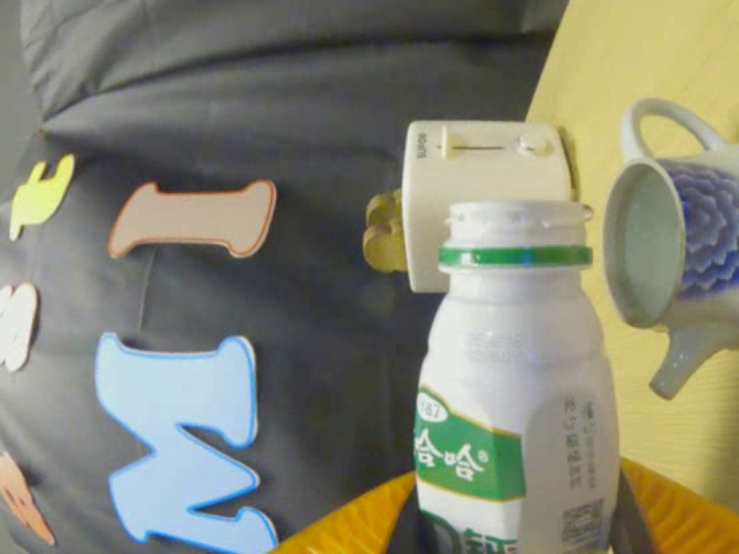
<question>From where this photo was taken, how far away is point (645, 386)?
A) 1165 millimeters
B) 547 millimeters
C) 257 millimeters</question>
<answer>C)</answer>
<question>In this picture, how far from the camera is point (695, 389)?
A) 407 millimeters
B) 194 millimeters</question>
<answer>B)</answer>
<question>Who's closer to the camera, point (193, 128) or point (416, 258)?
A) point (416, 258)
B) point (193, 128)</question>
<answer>A)</answer>
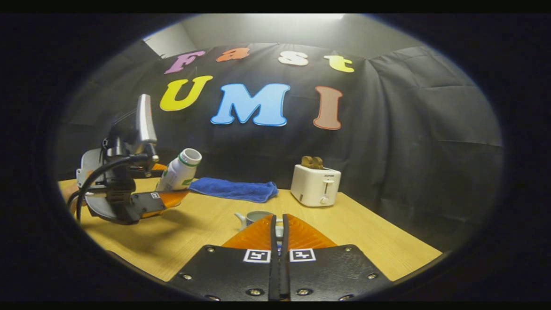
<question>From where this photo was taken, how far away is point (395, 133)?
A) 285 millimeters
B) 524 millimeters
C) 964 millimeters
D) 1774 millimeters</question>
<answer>B)</answer>
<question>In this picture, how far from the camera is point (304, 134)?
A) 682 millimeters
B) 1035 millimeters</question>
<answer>A)</answer>
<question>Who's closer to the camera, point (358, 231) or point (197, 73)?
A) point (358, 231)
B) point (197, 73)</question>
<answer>A)</answer>
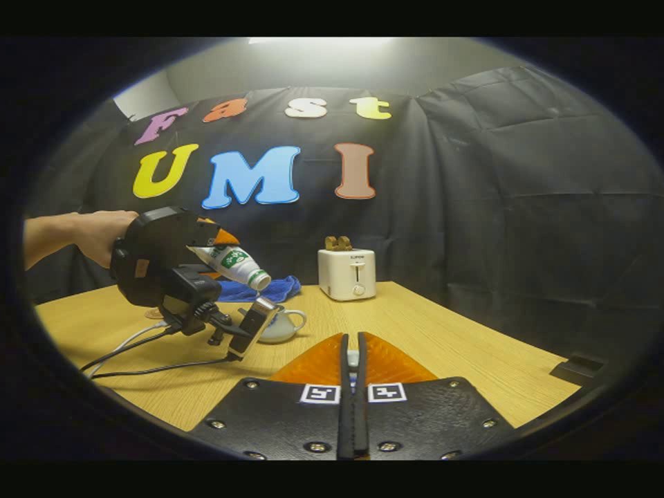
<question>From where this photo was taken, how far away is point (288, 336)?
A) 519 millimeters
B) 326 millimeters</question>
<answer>B)</answer>
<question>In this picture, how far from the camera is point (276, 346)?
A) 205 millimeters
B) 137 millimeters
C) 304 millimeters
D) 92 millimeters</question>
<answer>C)</answer>
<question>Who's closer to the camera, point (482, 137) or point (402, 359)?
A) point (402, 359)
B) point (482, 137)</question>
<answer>A)</answer>
